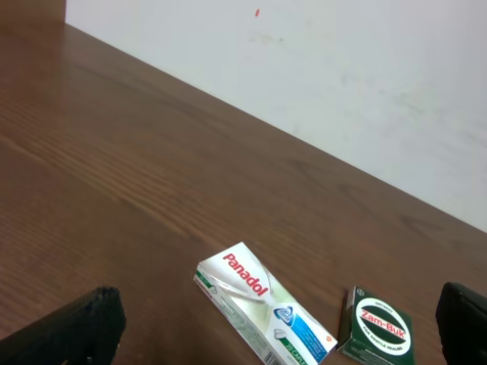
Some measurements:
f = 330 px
> right of the claw: the white Panadol box located at <289, 340>?
yep
> How far from the tips of my gripper is the green Zam-Buk box located at <375, 338>?
23.1 centimetres
> How far does the hand need to go straight ahead to be even with the white Panadol box located at <289, 340>?
9.9 centimetres
> Point the gripper at the white Panadol box located at <289, 340>: going by the camera picture, up or down?
down
